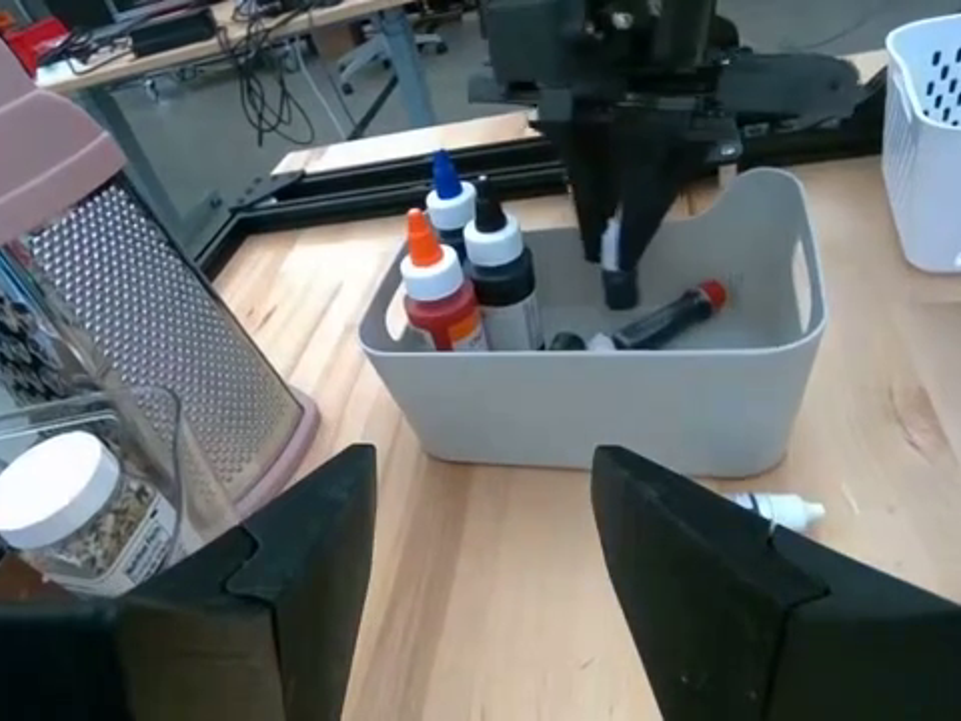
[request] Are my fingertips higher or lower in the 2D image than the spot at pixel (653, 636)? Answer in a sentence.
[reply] The fingertips are higher in the 2D image.
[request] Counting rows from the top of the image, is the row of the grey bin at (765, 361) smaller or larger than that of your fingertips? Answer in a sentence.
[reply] The row number is smaller for the grey bin at (765, 361).
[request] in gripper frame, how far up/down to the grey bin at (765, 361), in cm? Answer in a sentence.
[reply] The gripper should go 2.1 cm down.
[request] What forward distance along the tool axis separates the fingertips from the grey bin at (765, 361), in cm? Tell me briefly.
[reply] 11.9 cm ahead.
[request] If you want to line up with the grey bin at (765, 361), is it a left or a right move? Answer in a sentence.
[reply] That's right.
